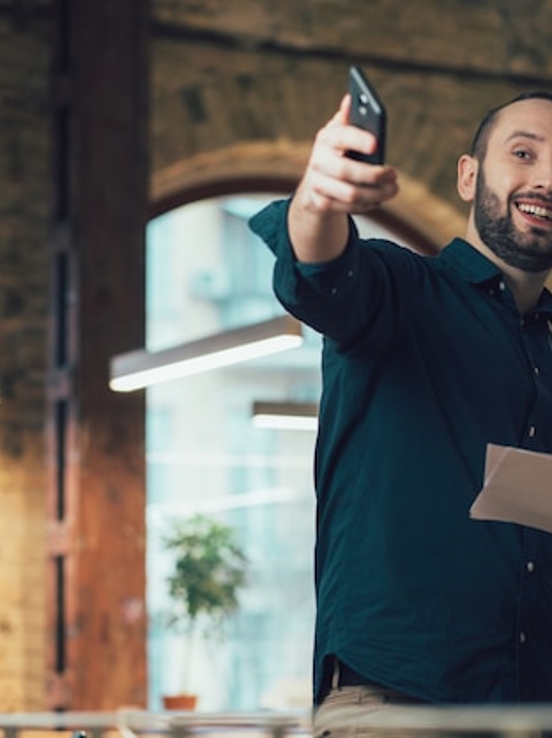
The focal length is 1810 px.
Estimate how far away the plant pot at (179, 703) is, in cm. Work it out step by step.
Endpoints: (162, 701), (197, 701)
Actual size ≈ 15.6 cm
Size in the image = 197 − 162 = 35 px
Depth = focal length × actual size ÷ size in the image = 1810 × 15.6 ÷ 35 = 806.7 cm
